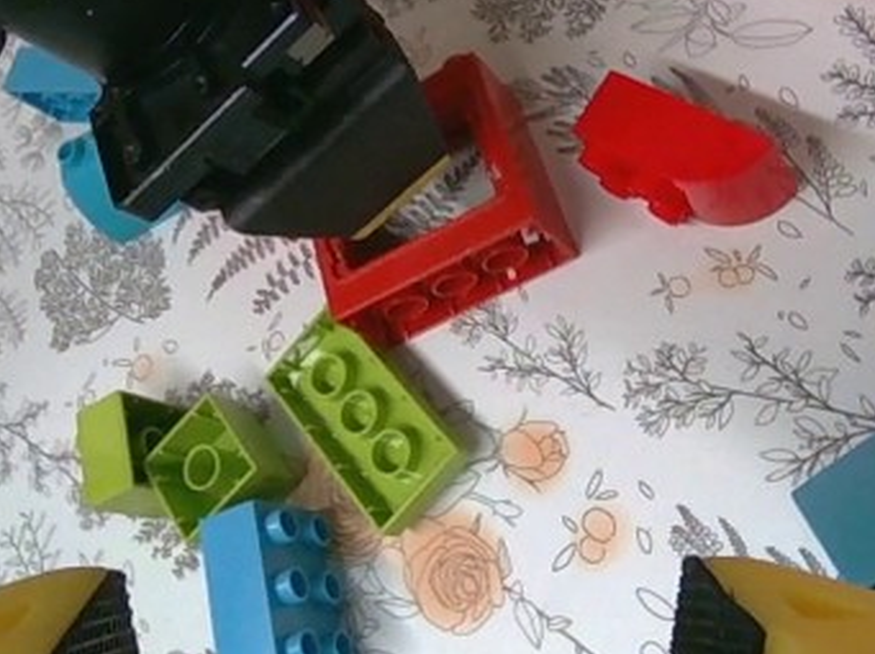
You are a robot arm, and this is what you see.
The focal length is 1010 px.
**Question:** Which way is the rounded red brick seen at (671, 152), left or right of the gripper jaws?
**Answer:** right

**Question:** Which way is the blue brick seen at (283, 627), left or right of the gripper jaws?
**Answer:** left

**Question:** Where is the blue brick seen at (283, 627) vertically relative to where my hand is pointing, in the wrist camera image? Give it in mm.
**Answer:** down by 129 mm

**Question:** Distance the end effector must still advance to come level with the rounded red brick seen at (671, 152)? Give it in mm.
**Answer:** around 156 mm

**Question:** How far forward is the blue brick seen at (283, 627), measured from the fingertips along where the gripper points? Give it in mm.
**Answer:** around 119 mm

